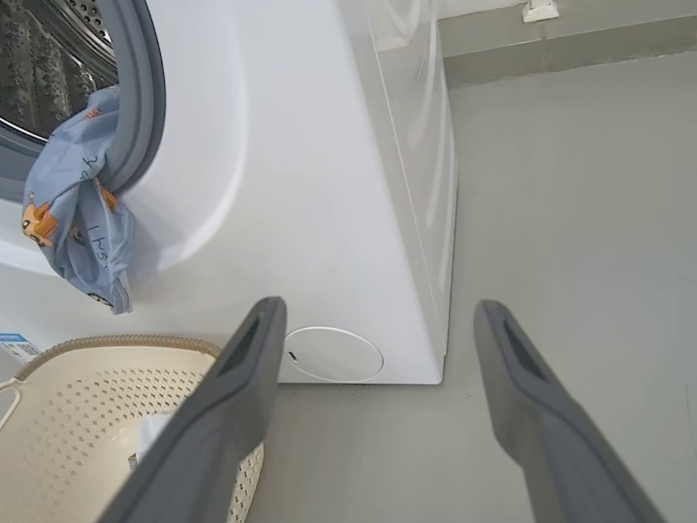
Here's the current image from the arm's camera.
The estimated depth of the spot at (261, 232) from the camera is 39 centimeters.
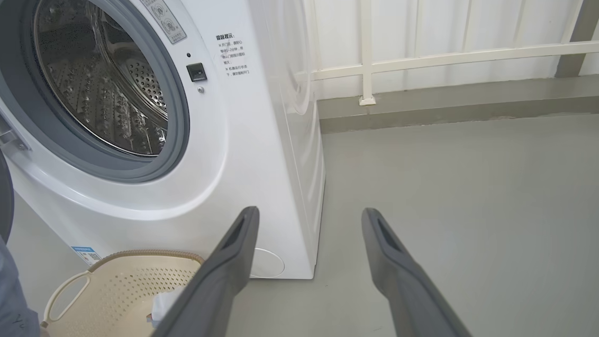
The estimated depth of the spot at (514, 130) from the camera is 91 centimeters.
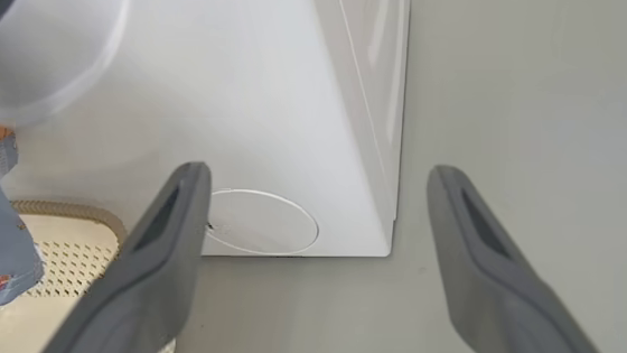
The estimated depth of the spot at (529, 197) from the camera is 52 centimeters.
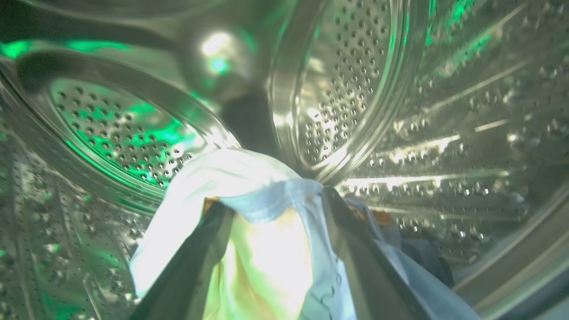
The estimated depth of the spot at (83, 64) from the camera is 23 centimeters.
